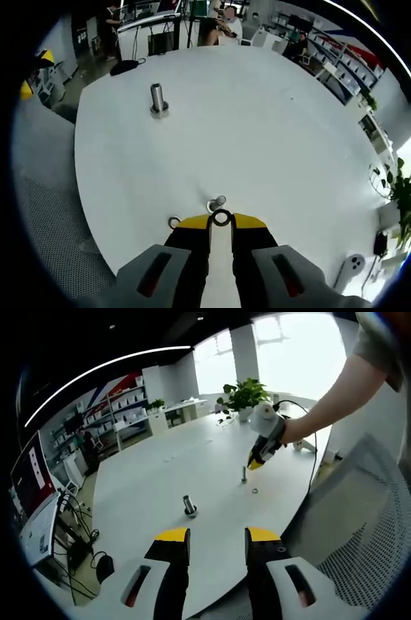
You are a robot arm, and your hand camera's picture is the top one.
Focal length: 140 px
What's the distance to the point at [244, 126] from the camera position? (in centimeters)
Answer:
around 25.5 centimeters
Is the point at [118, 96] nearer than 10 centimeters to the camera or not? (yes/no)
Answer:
no
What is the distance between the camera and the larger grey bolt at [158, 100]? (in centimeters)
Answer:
around 20.3 centimeters
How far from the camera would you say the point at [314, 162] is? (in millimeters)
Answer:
around 242 millimeters
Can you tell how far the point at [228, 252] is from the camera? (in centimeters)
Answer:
around 14.5 centimeters
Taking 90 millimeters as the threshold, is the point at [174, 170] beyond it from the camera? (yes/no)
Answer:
yes
